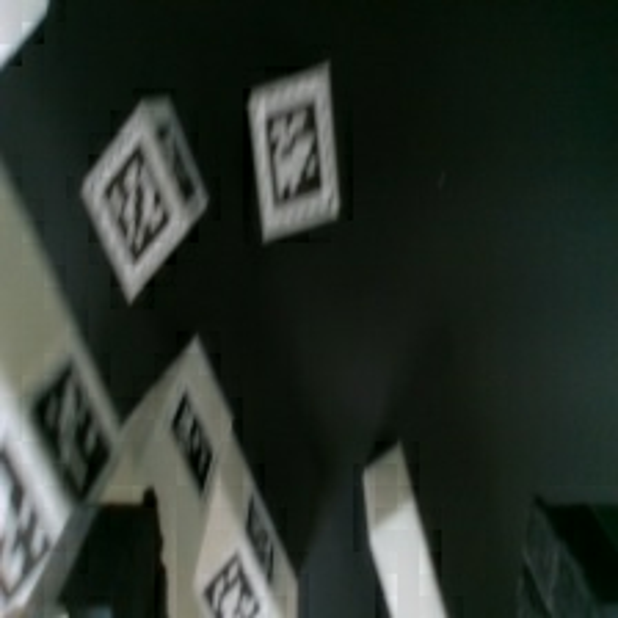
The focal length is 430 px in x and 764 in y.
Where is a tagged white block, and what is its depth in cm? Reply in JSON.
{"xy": [404, 566], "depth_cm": 19.6}
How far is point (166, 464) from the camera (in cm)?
16.1
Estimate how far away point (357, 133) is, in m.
0.20
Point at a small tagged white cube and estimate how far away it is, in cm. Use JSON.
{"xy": [293, 136], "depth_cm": 16.8}
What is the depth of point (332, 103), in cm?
19.5
